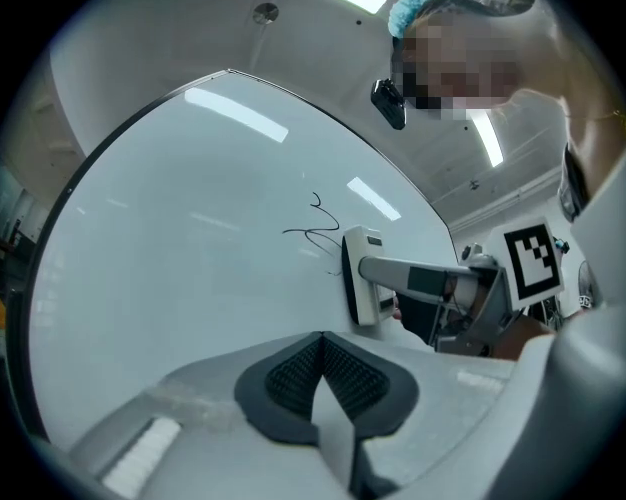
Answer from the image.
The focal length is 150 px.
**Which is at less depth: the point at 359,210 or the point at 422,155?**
the point at 359,210

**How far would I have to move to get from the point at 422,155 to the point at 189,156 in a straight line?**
89.6in

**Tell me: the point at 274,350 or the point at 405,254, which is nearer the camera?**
the point at 274,350

